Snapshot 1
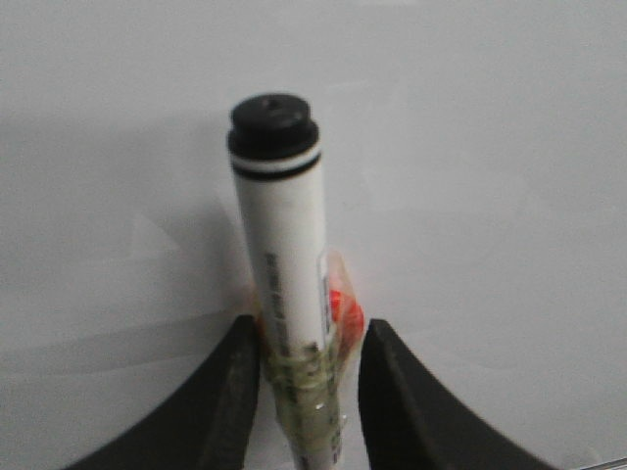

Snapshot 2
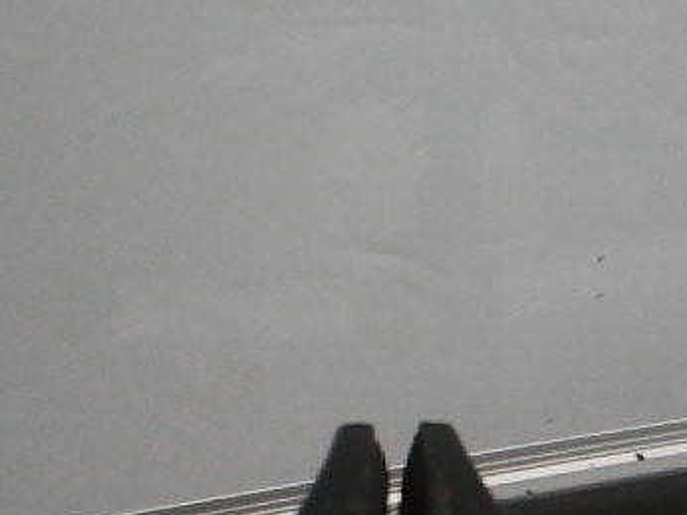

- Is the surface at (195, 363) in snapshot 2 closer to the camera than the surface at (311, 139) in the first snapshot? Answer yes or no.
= no
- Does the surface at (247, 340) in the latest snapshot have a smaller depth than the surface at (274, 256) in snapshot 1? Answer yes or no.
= no
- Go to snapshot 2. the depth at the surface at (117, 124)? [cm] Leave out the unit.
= 27
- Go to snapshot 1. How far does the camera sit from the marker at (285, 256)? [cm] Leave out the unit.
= 9
